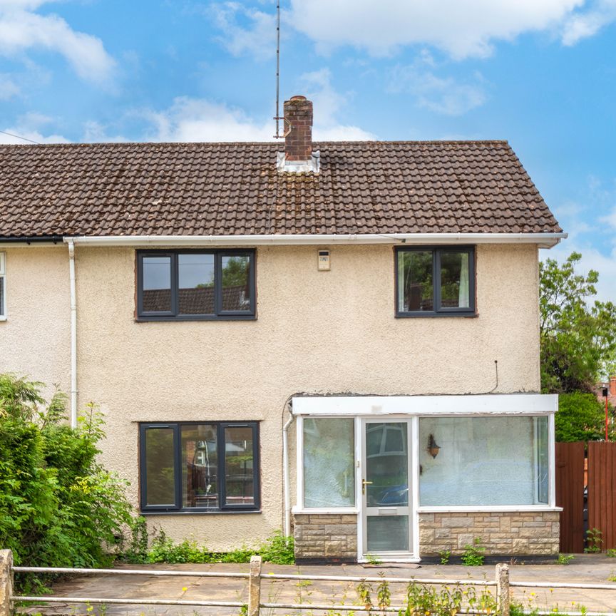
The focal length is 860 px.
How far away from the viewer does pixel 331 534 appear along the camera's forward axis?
1307 centimetres

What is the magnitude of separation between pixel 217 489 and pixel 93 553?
2159 millimetres

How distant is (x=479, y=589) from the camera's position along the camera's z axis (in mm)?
11109

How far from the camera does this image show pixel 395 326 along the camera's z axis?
13820 millimetres

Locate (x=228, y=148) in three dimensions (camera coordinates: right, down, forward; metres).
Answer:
(-1.53, -3.07, 16.58)

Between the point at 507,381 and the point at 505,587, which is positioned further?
the point at 507,381

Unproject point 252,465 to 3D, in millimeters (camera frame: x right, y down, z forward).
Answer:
(-892, 2517, 13711)

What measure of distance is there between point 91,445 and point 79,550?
153 centimetres

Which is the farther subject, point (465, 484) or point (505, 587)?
point (465, 484)

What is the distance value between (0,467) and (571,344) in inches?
898

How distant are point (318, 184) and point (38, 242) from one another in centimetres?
486

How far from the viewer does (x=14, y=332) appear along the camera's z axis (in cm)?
1391

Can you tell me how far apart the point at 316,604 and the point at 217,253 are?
595 cm

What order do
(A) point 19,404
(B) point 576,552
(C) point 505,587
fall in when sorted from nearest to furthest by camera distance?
(C) point 505,587 < (A) point 19,404 < (B) point 576,552

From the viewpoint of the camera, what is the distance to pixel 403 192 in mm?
14859

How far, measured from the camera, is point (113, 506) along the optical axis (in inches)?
514

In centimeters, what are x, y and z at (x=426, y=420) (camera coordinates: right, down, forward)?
(186, 176, 1349)

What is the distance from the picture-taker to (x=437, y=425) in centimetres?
1352

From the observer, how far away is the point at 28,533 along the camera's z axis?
10.9 meters

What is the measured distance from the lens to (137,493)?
1368 centimetres

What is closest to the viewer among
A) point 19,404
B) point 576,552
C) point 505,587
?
point 505,587

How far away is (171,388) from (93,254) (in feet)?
8.24
